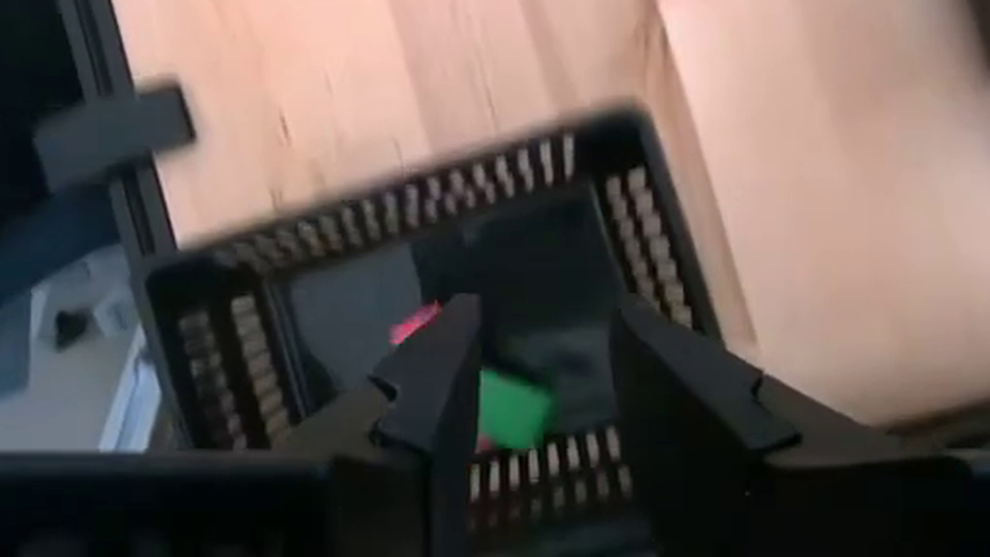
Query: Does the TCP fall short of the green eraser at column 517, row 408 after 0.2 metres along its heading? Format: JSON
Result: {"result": false}
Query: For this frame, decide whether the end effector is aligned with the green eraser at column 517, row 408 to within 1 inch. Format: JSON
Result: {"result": false}
